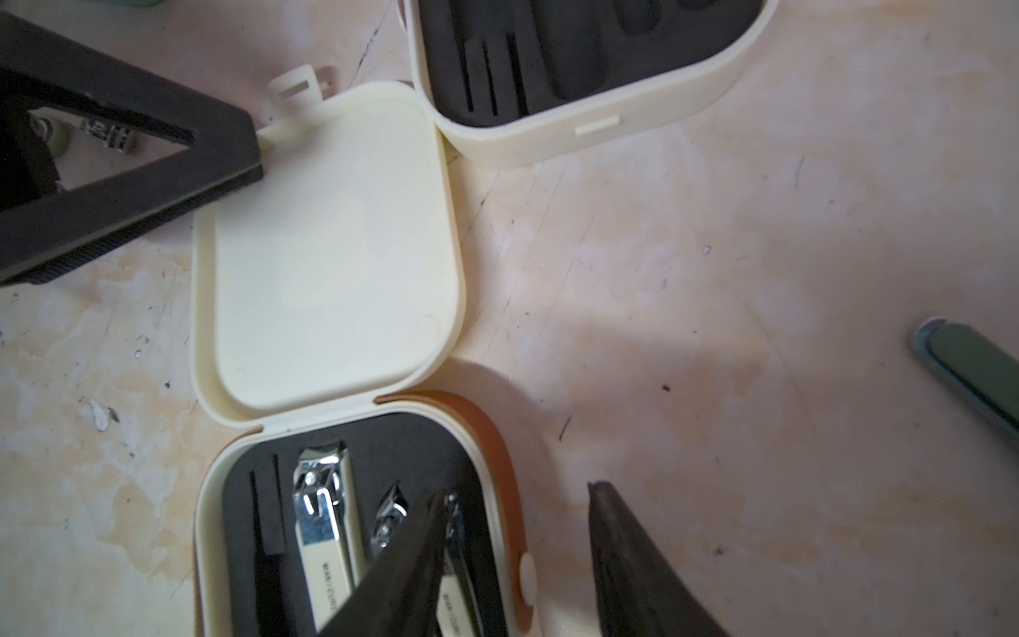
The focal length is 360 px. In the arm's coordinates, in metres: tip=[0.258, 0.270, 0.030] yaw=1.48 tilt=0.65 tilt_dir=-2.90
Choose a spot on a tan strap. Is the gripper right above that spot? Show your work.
Tan strap: pixel (500, 457)
Spot straight below the gripper: (523, 499)
Offset right in the image ≈ -0.007 m
Offset up in the image ≈ 0.011 m
Image right, in the arm's axes = (cos(yaw), sin(yaw)) = (cos(1.48), sin(1.48)) = (0.091, 0.996)
Image up, in the arm's axes = (-sin(yaw), cos(yaw)) = (-0.996, 0.091)
Move = offset right × image right + offset up × image up = -0.007 × (0.091, 0.996) + 0.011 × (-0.996, 0.091) = (-0.012, -0.006) m
New position = tip + move = (0.258, 0.270) + (-0.012, -0.006) = (0.246, 0.264) m
Length of the move = √((-0.012)² + (-0.006)²) = 0.013 m
Lined up (within 0.02 m)? 0.013 < 0.02, so yes
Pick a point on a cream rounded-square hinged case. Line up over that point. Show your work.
Cream rounded-square hinged case: pixel (330, 248)
Spot straight below the gripper: (523, 499)
Offset right in the image ≈ -0.074 m
Offset up in the image ≈ 0.078 m
Image right, in the arm's axes = (cos(yaw), sin(yaw)) = (cos(1.48), sin(1.48)) = (0.091, 0.996)
Image up, in the arm's axes = (-sin(yaw), cos(yaw)) = (-0.996, 0.091)
Move = offset right × image right + offset up × image up = -0.074 × (0.091, 0.996) + 0.078 × (-0.996, 0.091) = (-0.084, -0.067) m
New position = tip + move = (0.258, 0.270) + (-0.084, -0.067) = (0.174, 0.203) m
Length of the move = √((-0.084)² + (-0.067)²) = 0.107 m
Lined up already (within 0.02 m)? 0.107 ≥ 0.02, so no
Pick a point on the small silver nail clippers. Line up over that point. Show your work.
Small silver nail clippers: pixel (319, 497)
Spot straight below the gripper: (523, 499)
Offset right in the image ≈ -0.066 m
Offset up in the image ≈ -0.003 m
Image right, in the arm's axes = (cos(yaw), sin(yaw)) = (cos(1.48), sin(1.48)) = (0.091, 0.996)
Image up, in the arm's axes = (-sin(yaw), cos(yaw)) = (-0.996, 0.091)
Move = offset right × image right + offset up × image up = -0.066 × (0.091, 0.996) + (-0.003) × (-0.996, 0.091) = (-0.003, -0.066) m
New position = tip + move = (0.258, 0.270) + (-0.003, -0.066) = (0.255, 0.204) m
Length of the move = √((-0.003)² + (-0.066)²) = 0.066 m
Lined up already (within 0.02 m)? 0.066 ≥ 0.02, so no
